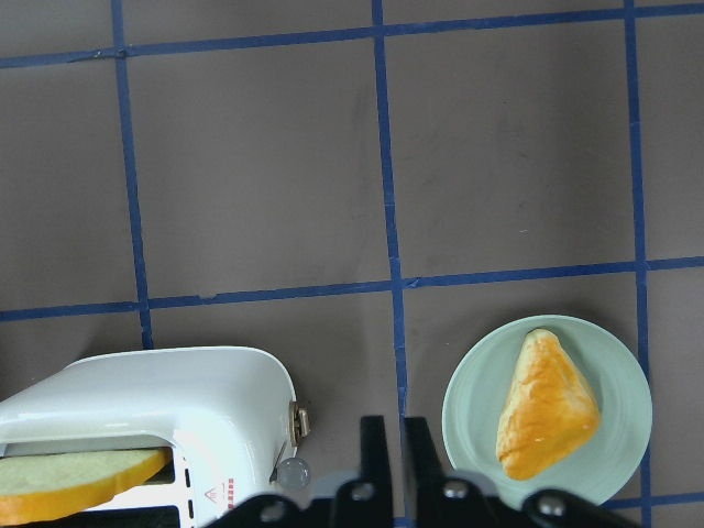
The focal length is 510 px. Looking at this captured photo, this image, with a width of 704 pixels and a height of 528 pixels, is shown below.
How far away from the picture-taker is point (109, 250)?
1.617ft

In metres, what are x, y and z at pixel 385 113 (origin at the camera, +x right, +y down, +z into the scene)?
(0.026, -0.141, 0.487)

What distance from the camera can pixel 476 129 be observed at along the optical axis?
1.603 feet

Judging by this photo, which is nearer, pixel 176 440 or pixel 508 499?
pixel 176 440

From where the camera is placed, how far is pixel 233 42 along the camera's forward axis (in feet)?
1.578

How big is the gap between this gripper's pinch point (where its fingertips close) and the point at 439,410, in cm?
36.4

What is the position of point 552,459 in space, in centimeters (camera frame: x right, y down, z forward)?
(18.0, 18.4, 47.0)

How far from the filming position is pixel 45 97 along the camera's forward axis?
1.582 ft

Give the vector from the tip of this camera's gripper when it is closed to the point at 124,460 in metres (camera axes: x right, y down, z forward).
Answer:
(-0.160, 0.068, 0.165)

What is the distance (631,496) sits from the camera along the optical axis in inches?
20.11

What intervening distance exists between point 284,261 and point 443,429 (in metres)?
0.223

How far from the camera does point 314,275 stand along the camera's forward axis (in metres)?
0.497

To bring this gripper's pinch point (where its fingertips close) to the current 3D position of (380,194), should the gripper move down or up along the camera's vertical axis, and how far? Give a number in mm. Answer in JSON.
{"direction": "up", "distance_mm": 124}

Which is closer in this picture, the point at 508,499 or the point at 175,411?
the point at 175,411

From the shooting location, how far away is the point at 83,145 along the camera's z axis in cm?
48.6

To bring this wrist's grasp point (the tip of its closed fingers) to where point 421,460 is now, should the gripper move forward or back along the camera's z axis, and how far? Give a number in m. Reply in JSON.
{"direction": "back", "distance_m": 0.031}

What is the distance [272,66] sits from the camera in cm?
48.3

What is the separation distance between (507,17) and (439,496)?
483 millimetres

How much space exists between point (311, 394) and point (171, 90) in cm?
32.3

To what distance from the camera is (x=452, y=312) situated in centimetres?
50.0

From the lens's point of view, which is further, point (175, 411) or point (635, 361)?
point (635, 361)

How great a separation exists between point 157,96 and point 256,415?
31.4 cm

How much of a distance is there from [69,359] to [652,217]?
0.588 metres

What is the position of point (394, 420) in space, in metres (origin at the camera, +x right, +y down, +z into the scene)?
(0.036, 0.159, 0.506)

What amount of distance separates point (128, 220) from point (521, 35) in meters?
0.417
